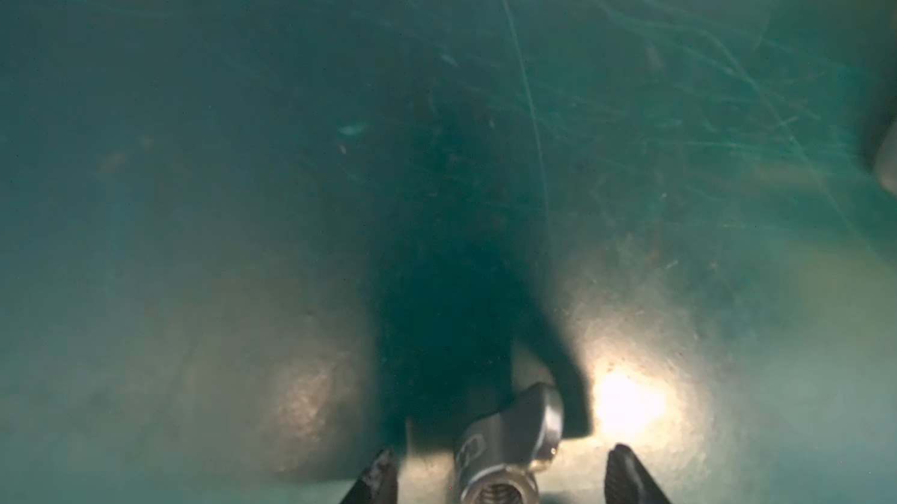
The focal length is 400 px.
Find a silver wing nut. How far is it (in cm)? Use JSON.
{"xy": [497, 495], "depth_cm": 9.1}
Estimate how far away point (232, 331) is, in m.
0.086
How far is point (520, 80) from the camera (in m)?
0.082
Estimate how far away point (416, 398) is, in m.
0.094
